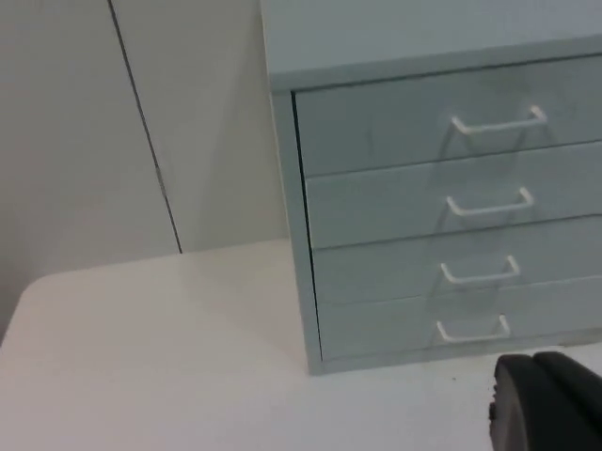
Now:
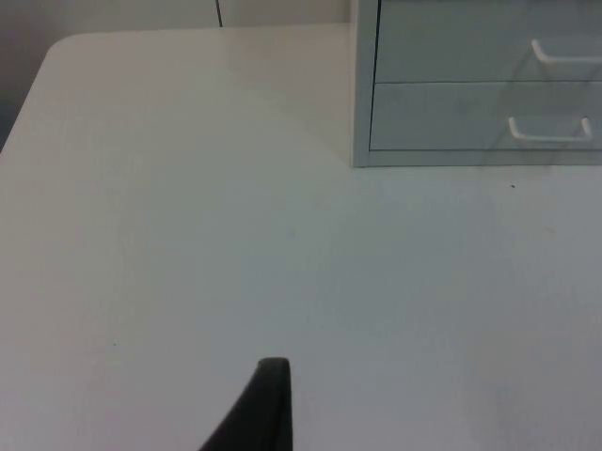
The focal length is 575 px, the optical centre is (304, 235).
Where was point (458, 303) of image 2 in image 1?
out of view
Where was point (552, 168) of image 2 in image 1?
[485, 357]
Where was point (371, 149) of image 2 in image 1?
[323, 360]
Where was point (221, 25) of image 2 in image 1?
[181, 252]
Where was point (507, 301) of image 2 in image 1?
out of view
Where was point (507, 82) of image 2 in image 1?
[428, 295]
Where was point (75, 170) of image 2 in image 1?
[51, 414]
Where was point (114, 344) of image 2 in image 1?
out of view
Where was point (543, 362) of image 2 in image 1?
out of view
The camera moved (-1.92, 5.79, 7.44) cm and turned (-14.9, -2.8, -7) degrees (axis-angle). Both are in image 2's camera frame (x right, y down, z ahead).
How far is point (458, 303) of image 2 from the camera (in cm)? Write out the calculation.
Match in image 1: out of view, so can't triangulate
Depth by eye ≈ 46.5 cm
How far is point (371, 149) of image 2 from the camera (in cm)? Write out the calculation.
Match in image 1: (323, 360)
Lens distortion: small
Corrected for the turn = (323, 360) rotated by (14.9, 2.8, 7) degrees = (345, 212)
Disparity in y = 212 - 149 = 63 px
Pixels from centre = 212 - 235 = -23 px
Depth = (focal length · move down - pixels from centre · move ahead) / disparity = (575 · 5.79 - (-23) · 7.44) / 63 = (3329.25 - (-171.12)) / 63 = 3500.37 / 63 = 55.6 cm
